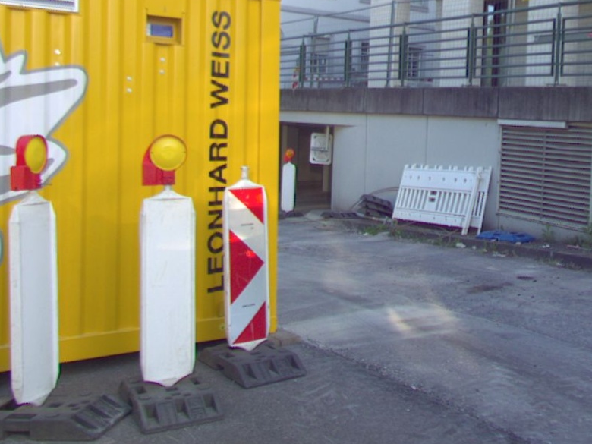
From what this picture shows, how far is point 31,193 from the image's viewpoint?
4.30 m

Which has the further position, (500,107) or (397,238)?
(397,238)

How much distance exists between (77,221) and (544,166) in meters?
7.70

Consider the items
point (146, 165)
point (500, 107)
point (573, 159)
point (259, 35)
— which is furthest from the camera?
point (500, 107)

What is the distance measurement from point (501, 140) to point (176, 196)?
8.21 meters

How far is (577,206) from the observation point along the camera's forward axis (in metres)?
10.3

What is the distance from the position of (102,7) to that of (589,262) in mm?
6791

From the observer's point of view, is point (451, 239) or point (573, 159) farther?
point (451, 239)

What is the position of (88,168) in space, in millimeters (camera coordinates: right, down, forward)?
(-1318, -352, 5190)

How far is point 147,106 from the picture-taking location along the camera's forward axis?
5.30 meters

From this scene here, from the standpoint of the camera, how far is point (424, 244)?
12.1 m

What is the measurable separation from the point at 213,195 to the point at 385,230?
8146mm

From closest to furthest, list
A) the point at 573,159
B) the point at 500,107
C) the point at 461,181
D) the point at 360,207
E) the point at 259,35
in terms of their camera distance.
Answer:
1. the point at 259,35
2. the point at 573,159
3. the point at 500,107
4. the point at 461,181
5. the point at 360,207

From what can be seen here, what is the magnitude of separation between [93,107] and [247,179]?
1.16 metres

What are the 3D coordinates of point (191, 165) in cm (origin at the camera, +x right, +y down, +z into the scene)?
(-61, -34, 470)

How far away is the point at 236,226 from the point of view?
5.09 m

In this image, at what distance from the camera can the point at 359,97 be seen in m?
15.0

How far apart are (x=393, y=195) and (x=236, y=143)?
909 centimetres

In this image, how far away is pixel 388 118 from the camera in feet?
47.3

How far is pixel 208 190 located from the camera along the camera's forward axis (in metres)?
5.51

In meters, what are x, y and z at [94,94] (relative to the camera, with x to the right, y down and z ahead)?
(-1.29, -0.82, 5.17)

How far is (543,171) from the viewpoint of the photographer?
10937mm

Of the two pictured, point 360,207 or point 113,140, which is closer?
point 113,140
